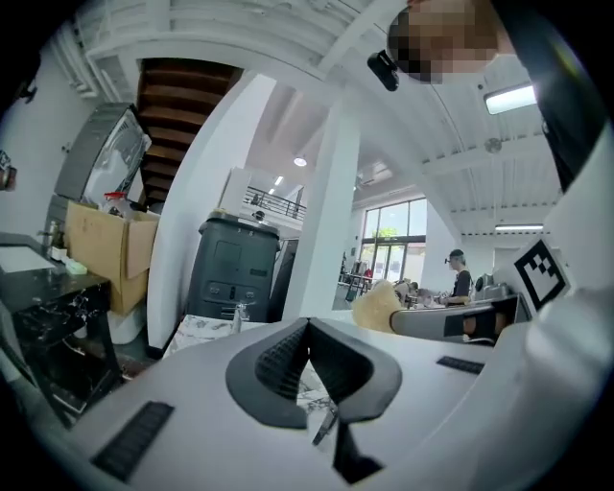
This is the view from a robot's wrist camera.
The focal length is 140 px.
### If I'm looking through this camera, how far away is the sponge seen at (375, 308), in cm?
roughly 15.7 cm

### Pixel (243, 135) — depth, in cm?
roughly 159.4 cm

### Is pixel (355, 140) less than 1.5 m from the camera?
yep

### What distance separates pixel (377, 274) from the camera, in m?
roughly 5.912 m

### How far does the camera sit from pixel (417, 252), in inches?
roughly 186.8 in

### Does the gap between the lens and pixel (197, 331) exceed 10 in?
yep

